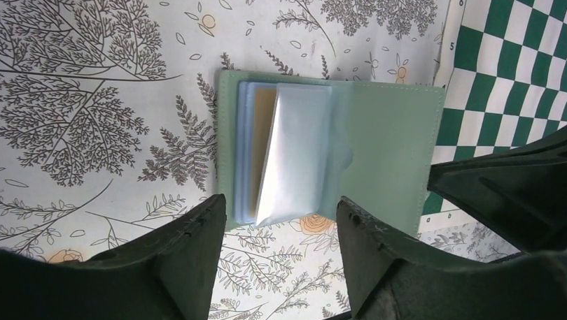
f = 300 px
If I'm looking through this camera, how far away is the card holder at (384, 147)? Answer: 19.3 cm
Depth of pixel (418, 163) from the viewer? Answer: 18.3 cm
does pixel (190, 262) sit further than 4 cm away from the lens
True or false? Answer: True
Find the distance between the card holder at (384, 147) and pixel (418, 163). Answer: 2.3 cm
